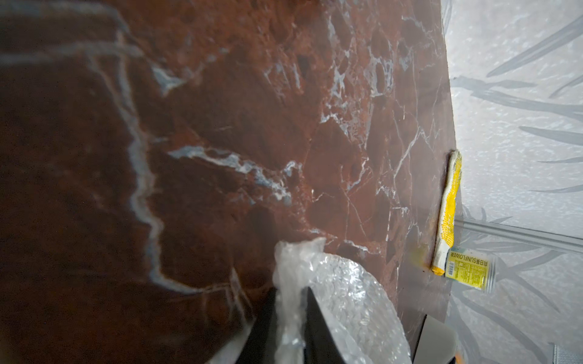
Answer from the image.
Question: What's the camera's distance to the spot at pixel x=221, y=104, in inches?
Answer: ~2.8 inches

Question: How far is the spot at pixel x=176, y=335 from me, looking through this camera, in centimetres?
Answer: ~6.8 centimetres

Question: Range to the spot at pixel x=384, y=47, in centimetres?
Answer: ~15.0 centimetres

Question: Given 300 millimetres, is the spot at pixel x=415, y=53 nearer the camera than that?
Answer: Yes

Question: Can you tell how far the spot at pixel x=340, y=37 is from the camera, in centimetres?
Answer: ~11.3 centimetres

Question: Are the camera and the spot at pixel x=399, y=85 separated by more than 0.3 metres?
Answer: No

